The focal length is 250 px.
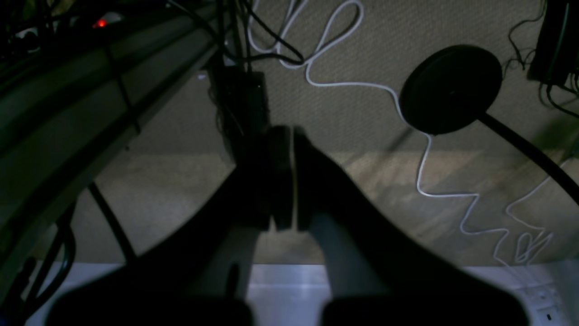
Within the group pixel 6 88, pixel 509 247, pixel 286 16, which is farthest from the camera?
pixel 509 247

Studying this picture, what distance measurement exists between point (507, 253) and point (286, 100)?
3.960 ft

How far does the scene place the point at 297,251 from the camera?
1.122 m

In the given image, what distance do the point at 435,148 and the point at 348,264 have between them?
804mm

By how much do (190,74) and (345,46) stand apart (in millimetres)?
404

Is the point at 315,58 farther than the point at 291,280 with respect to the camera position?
No

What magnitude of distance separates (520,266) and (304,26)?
145.8cm

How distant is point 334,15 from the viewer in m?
0.525

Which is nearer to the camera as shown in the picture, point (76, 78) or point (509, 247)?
point (76, 78)

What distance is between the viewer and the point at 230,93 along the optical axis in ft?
1.948

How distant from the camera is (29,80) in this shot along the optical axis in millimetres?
112

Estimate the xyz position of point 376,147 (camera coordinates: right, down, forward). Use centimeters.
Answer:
(25.6, -4.8, 73.6)

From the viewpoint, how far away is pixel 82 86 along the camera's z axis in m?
0.137

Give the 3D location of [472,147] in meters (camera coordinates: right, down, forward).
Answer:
(0.551, -0.048, 0.744)

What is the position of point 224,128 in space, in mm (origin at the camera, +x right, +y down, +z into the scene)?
(-178, -94, 669)

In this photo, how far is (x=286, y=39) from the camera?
21.75 inches

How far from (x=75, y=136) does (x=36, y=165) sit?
0.025m

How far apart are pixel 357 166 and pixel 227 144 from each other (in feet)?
1.338

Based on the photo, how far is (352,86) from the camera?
623 millimetres

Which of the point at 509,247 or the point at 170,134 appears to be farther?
the point at 509,247

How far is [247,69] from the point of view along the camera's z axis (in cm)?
58.7

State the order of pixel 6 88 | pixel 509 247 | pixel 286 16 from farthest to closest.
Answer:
pixel 509 247 > pixel 286 16 > pixel 6 88

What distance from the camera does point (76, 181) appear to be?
13.1 centimetres
